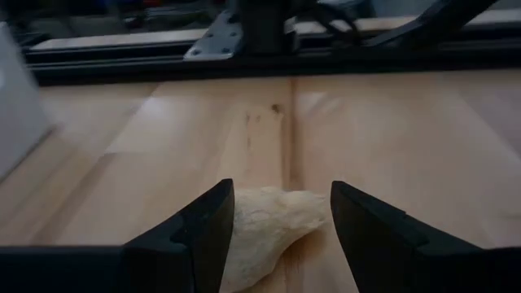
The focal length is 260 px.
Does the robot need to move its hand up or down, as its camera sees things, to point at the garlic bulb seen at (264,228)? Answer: Down.
